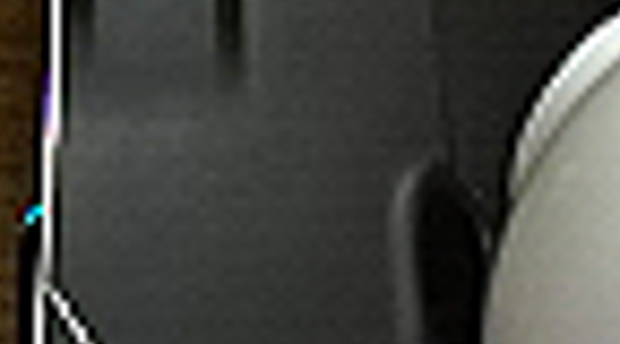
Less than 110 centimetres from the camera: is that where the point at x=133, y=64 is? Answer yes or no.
yes

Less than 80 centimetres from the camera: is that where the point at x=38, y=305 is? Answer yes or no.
yes

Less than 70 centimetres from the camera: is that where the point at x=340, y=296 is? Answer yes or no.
yes

